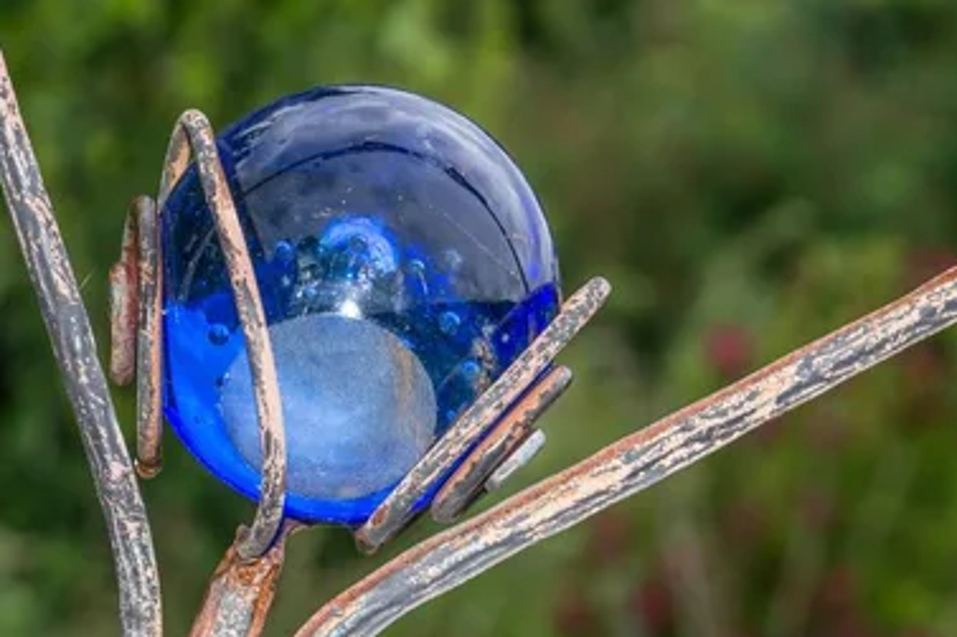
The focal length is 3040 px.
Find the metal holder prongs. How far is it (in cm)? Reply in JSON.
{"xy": [432, 473], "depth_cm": 37.4}
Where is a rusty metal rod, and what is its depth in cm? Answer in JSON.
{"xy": [250, 315], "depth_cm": 36.9}
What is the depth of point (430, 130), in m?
0.393
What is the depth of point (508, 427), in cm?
37.7
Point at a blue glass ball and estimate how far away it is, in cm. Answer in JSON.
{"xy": [354, 290], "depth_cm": 38.3}
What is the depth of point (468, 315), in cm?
38.6
